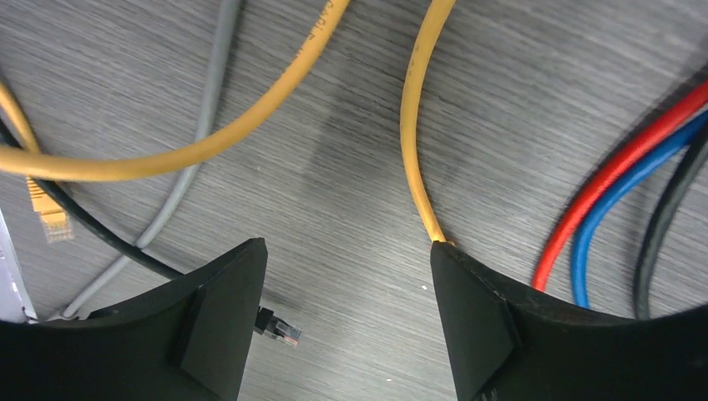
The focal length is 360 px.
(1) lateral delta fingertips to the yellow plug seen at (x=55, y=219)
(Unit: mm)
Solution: left: 158mm
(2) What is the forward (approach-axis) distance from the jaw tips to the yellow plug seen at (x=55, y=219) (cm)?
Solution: about 3.5cm
